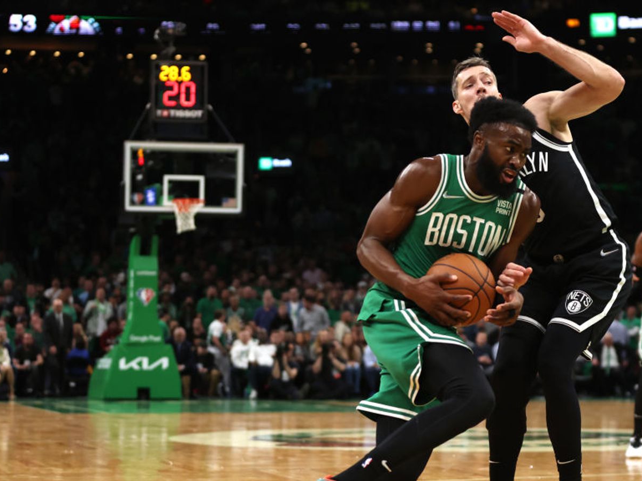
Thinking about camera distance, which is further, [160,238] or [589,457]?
[160,238]

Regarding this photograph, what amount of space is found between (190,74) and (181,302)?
19.7 feet

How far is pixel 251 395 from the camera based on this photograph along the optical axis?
1843 cm

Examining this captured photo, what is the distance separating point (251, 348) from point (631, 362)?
22.0 ft

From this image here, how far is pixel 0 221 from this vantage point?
24.2 metres

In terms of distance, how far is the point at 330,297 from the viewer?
69.0 ft

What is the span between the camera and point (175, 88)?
1618cm

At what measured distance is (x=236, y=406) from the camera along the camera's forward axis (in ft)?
52.4

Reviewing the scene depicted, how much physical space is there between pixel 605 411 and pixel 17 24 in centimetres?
1400

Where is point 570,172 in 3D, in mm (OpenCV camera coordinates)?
(1226, -335, 5769)

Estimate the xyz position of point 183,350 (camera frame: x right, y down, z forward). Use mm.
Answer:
(-2128, 1714, 18344)

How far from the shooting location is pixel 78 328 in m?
18.3

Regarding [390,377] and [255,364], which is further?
[255,364]

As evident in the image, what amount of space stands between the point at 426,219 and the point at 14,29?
787 inches

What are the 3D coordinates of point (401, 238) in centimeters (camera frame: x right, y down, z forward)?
(35, -1, 513)

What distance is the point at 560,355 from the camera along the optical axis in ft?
18.0

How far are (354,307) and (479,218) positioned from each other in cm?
1579

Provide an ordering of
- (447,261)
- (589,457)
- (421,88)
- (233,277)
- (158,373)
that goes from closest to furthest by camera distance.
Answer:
(447,261), (589,457), (158,373), (233,277), (421,88)

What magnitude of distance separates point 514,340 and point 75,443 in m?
5.34

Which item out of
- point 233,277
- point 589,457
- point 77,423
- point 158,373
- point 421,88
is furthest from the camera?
point 421,88

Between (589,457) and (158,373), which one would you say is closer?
(589,457)

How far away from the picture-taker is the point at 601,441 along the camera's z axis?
35.7 ft

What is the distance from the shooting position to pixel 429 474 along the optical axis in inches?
309
